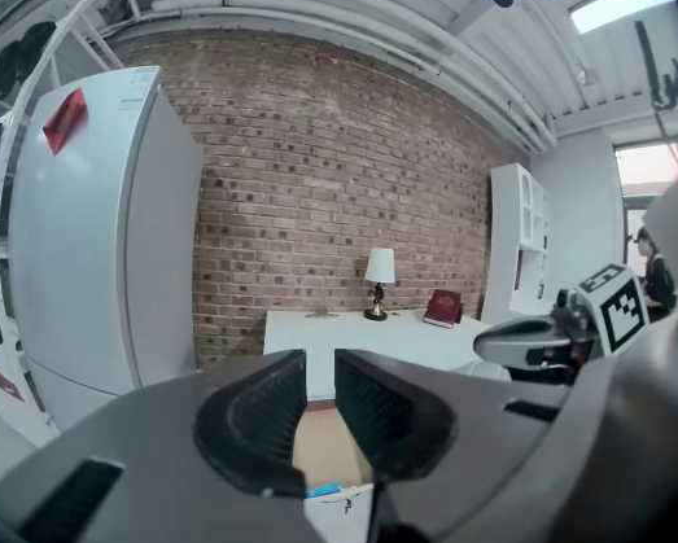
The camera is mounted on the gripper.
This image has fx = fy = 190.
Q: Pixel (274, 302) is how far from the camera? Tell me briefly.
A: Somewhere near 0.988 m.
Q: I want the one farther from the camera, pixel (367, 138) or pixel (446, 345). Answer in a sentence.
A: Pixel (367, 138) is further away.
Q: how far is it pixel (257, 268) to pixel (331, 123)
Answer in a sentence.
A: They're about 0.924 m apart.
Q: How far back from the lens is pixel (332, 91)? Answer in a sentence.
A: I'd estimate 0.899 m.
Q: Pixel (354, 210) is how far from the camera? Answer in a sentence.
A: It's roughly 1.064 m from the lens.
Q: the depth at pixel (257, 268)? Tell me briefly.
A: 0.932 m or so.
